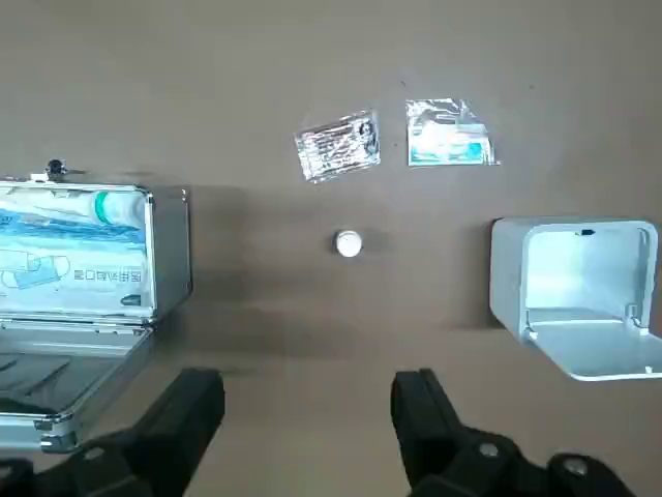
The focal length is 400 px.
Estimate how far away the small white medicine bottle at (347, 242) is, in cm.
53.3
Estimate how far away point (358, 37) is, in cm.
51.3
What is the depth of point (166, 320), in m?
0.591
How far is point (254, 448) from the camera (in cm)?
62.6
